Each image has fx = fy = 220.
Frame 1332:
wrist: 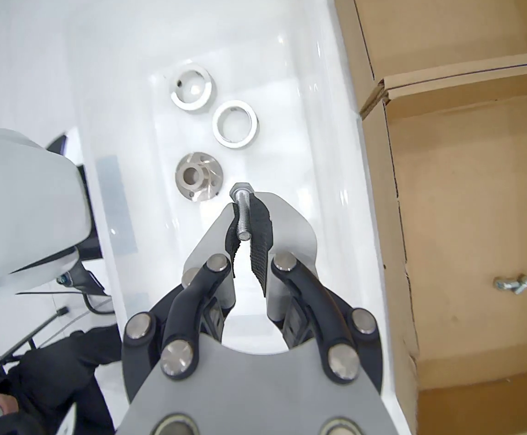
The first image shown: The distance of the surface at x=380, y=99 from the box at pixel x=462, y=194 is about 14cm.
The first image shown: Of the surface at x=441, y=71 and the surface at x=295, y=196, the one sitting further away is the surface at x=295, y=196.
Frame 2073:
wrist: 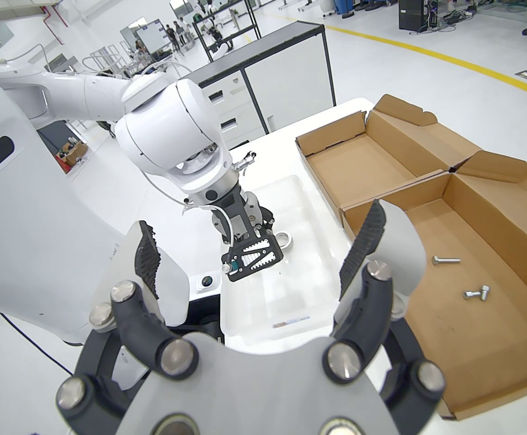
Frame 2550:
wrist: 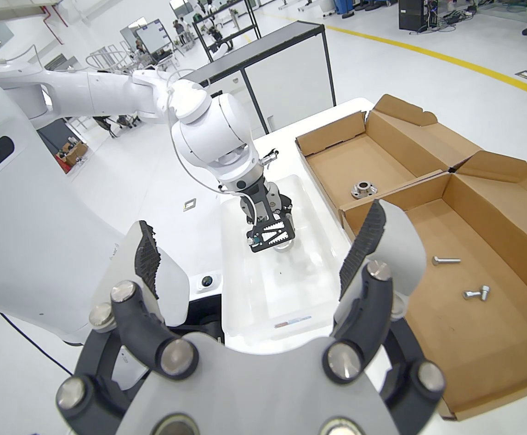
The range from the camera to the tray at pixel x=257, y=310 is 43cm.
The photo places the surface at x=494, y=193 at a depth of 35cm.
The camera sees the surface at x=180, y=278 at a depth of 55cm.
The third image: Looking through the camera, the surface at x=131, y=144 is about 403cm away.
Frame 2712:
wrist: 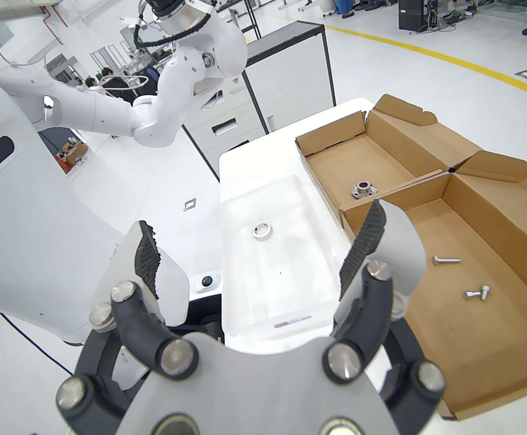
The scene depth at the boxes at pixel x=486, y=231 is 34cm.
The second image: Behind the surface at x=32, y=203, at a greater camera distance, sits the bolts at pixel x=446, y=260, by 5cm.
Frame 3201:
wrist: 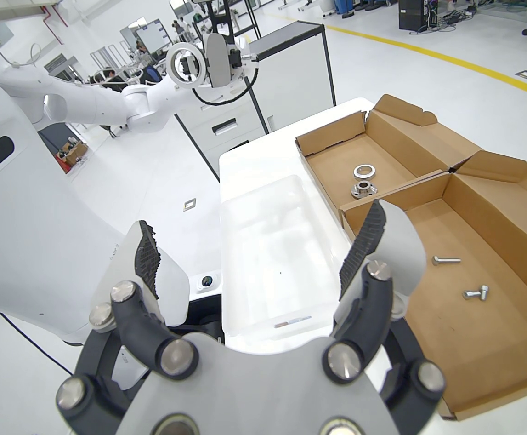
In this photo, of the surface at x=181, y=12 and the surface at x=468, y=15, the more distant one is the surface at x=181, y=12.
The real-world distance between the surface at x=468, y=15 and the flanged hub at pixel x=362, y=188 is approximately 415cm.
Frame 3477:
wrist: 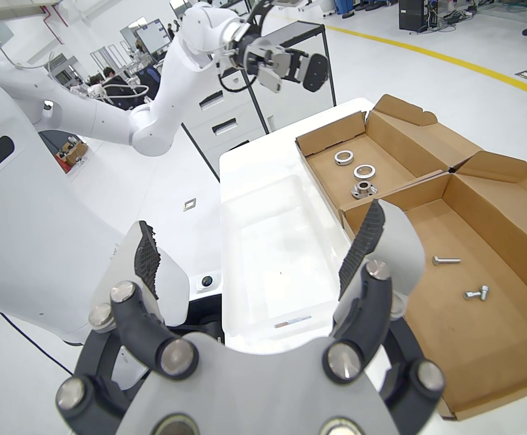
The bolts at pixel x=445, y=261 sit 36cm from the camera.
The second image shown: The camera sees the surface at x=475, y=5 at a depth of 252cm.
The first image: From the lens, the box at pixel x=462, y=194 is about 21cm away.
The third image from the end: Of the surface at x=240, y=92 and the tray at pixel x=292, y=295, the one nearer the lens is the tray at pixel x=292, y=295.
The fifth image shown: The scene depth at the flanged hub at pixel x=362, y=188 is 50cm.
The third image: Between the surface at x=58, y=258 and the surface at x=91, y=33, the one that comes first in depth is the surface at x=58, y=258.
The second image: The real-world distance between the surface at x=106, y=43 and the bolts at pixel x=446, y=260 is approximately 748cm.
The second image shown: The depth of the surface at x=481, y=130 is 137cm.
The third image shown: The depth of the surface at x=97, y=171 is 373cm.
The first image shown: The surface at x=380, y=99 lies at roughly 16cm from the camera.
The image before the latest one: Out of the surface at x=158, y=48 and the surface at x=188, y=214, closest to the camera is the surface at x=188, y=214.
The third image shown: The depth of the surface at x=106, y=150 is 436cm.
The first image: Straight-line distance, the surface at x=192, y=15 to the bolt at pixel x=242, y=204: 25cm.
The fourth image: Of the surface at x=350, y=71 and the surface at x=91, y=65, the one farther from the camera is the surface at x=91, y=65.
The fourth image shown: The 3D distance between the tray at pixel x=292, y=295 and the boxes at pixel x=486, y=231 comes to 35cm.
